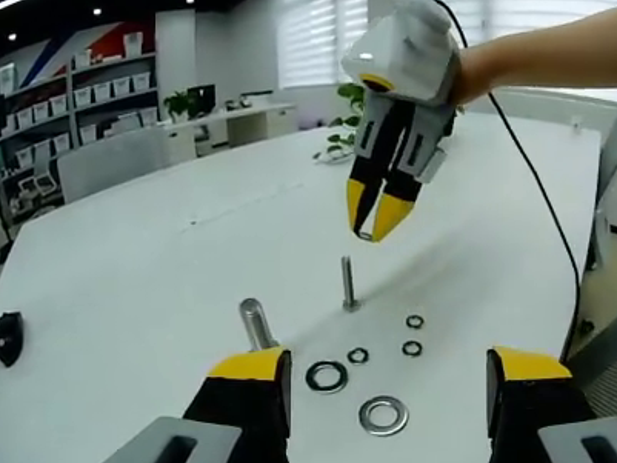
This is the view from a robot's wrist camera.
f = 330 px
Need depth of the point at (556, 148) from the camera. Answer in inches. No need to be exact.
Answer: 35 inches
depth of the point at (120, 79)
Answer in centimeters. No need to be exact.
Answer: 416 centimeters
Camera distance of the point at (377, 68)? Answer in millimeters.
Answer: 196 millimeters
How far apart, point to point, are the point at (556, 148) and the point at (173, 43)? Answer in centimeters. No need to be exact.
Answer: 561 centimeters
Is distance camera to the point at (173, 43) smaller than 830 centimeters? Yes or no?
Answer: yes
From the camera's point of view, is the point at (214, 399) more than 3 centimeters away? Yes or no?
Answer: yes
